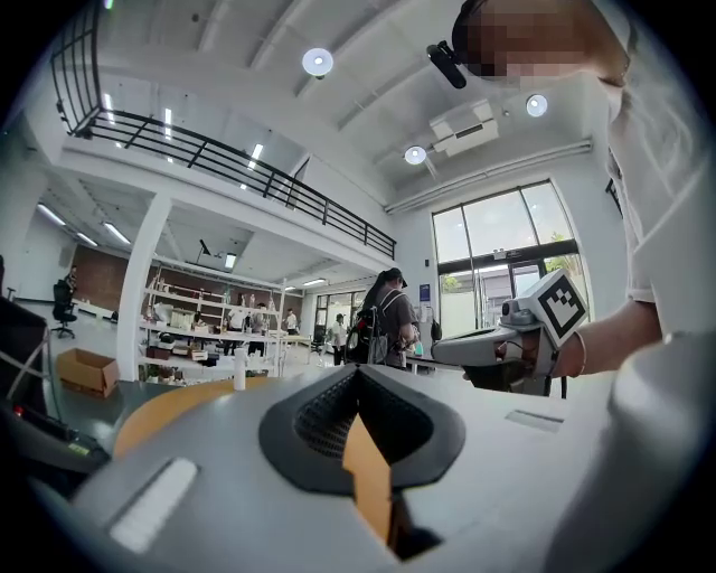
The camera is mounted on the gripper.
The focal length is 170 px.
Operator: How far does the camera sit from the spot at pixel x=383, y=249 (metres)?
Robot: around 5.043 m
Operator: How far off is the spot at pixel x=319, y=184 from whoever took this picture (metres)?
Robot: around 3.575 m
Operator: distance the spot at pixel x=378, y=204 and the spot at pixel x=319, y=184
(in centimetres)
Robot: around 224.5 cm
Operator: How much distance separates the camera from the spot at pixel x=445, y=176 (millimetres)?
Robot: around 4101 mm
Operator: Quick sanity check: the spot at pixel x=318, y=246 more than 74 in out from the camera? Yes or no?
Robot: yes
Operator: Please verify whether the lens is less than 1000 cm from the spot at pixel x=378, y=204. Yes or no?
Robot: yes
